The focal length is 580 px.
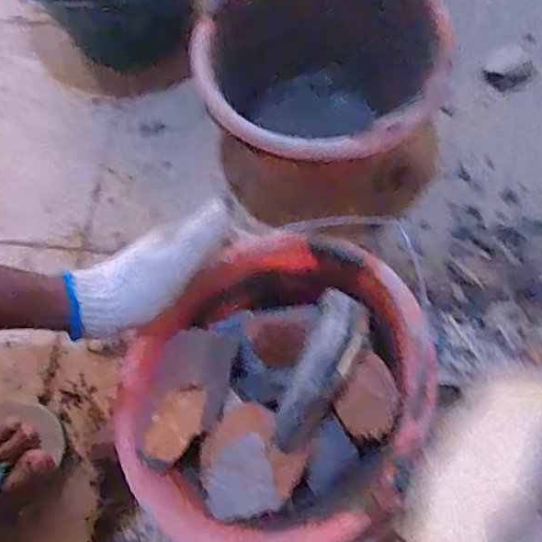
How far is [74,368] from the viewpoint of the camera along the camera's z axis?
1.993 feet

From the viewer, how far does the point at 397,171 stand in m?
0.673

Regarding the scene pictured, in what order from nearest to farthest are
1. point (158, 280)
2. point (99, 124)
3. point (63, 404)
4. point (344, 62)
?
1. point (158, 280)
2. point (63, 404)
3. point (344, 62)
4. point (99, 124)

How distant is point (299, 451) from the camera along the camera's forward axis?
18.21 inches

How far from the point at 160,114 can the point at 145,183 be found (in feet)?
0.314

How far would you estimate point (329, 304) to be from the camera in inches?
17.96

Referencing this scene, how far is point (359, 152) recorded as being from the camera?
51.9 centimetres

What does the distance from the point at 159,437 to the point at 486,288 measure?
15.14 inches

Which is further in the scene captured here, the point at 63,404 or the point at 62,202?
the point at 62,202

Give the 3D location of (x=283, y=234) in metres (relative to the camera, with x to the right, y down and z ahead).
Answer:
(0.010, -0.029, 0.469)

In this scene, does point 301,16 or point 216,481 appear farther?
point 301,16

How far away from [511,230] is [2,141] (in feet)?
2.049

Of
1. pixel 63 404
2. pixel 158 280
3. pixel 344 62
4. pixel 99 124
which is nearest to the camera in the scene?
pixel 158 280

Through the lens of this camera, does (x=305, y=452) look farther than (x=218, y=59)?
No

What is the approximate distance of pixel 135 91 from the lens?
738mm

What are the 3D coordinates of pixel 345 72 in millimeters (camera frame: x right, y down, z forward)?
(84, -224, 662)

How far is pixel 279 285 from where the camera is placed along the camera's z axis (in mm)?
523

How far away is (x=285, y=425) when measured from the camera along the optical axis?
0.451 m

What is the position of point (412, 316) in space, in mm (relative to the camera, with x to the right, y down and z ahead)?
(102, 33, 427)

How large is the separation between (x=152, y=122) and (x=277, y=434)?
438 mm

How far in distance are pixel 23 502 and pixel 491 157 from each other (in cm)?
62.1

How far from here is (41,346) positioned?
61.9 cm

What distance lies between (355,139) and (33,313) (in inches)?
11.92
